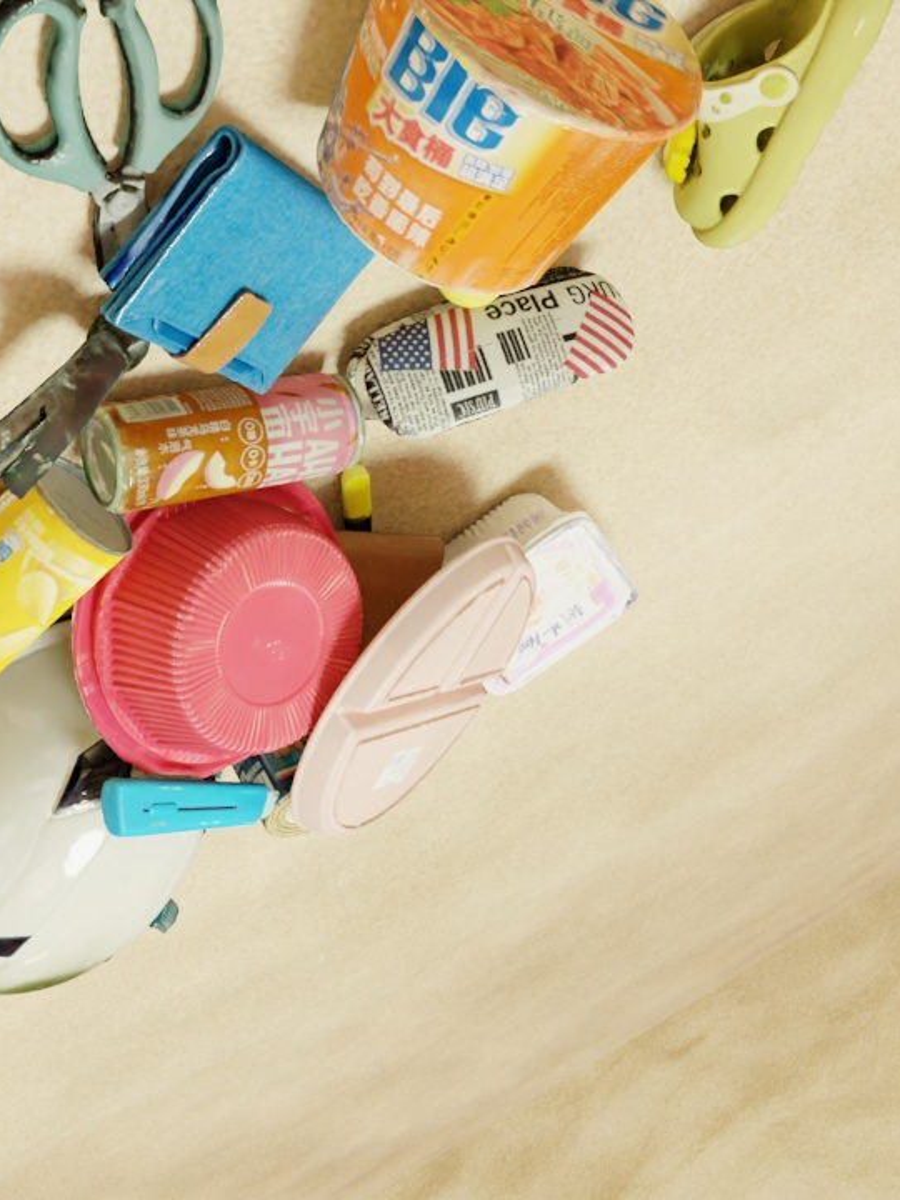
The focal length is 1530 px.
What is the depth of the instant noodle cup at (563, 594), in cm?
110.4
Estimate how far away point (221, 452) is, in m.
0.791
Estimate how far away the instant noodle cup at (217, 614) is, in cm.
87.9
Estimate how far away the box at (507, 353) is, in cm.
85.4
